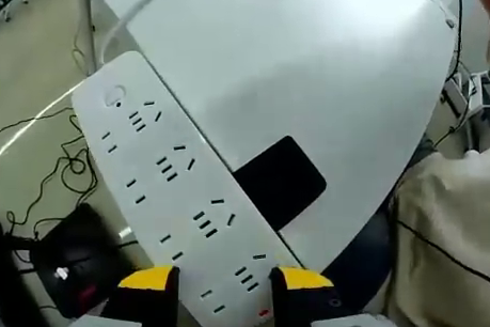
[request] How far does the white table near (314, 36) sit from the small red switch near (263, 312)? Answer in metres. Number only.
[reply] 0.268
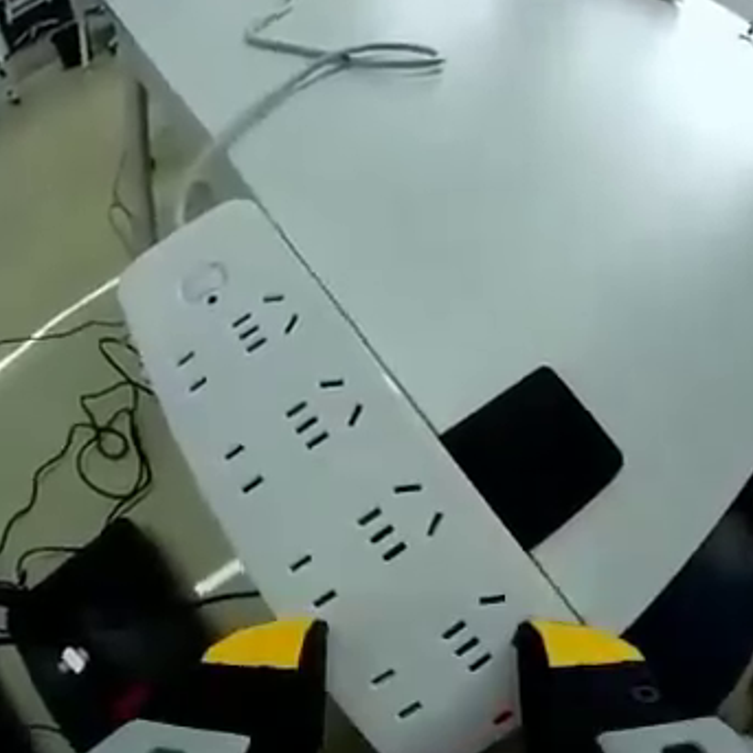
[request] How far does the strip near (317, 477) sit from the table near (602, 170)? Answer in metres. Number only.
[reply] 0.242
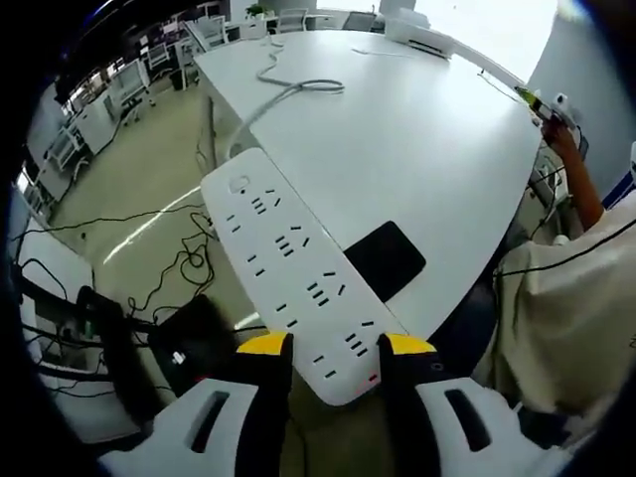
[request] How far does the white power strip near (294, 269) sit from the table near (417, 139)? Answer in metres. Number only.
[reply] 0.231
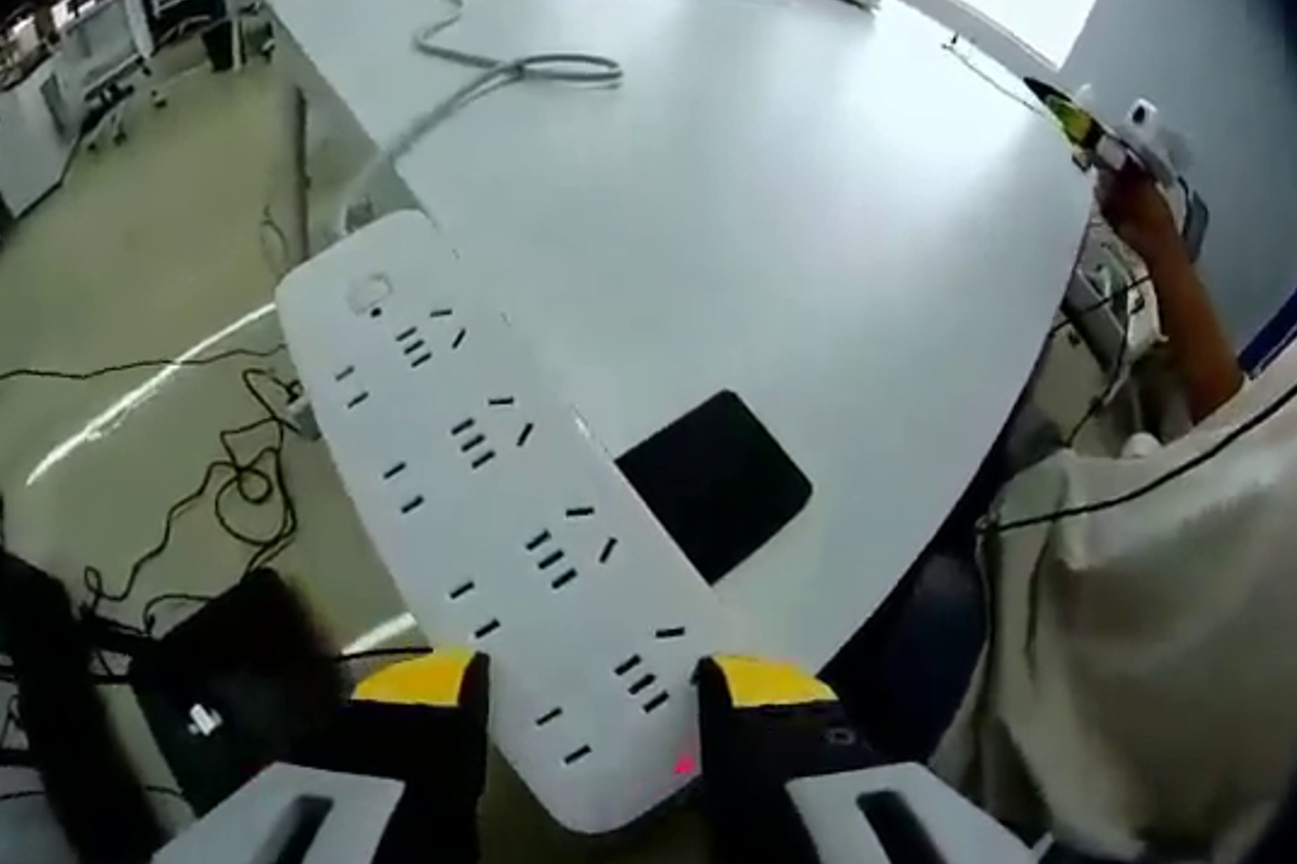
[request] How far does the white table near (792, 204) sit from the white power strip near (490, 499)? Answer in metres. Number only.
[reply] 0.225
